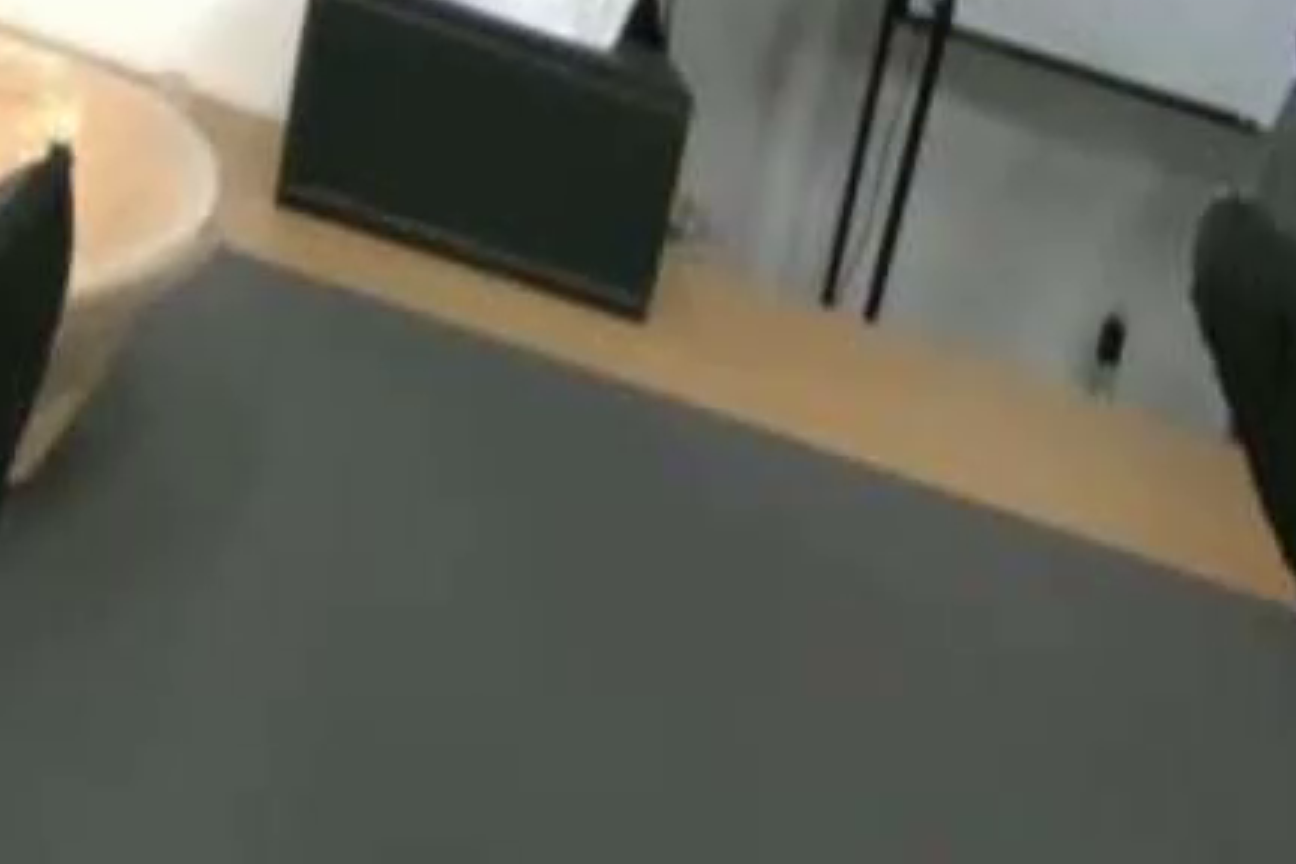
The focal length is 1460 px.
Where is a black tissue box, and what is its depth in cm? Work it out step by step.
Position in the image: (475, 139)
Endpoints: (298, 69), (676, 189)
Size in pixels = √((676 - 298)² + (189 - 69)²) = 397 px
Actual size ≈ 19.1 cm
Depth = focal length · actual size / size in pixels = 1460 · 19.1 / 397 = 70.2 cm
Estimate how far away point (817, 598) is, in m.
0.517
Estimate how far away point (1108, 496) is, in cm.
70.5
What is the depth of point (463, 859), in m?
0.347
